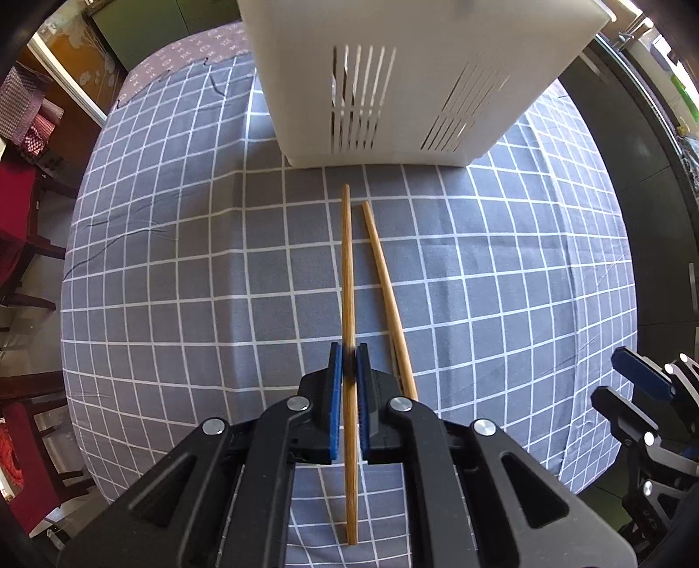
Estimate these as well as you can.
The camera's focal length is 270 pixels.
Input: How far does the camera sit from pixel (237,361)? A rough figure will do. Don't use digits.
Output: One hundred forty-five millimetres
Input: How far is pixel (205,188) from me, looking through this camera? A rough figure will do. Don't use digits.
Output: One hundred fifty-seven millimetres
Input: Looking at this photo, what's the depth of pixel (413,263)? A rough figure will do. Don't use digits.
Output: One hundred fifty-eight millimetres
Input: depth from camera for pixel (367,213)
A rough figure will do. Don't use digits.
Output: One hundred fifty-eight millimetres
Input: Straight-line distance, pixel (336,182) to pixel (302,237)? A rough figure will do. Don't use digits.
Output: Forty-two millimetres
